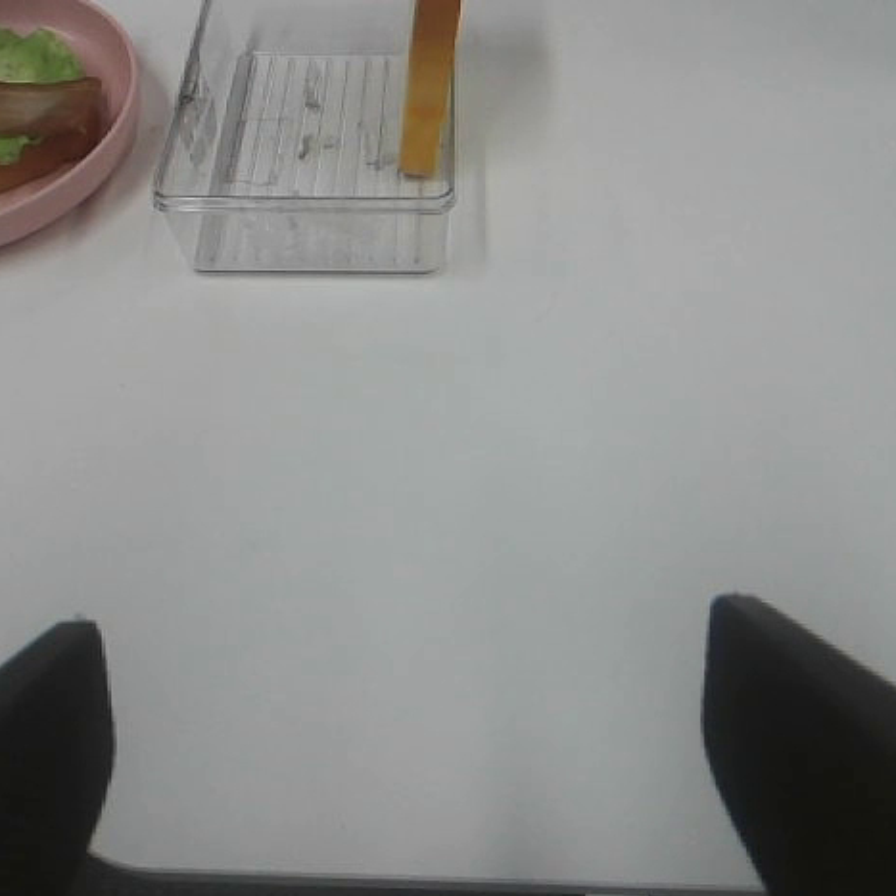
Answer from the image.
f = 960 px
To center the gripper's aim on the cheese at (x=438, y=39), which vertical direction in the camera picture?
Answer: up
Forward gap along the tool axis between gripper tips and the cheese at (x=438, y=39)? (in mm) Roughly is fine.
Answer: 350 mm
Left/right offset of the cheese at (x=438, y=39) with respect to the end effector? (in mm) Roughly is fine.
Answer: right: 27 mm
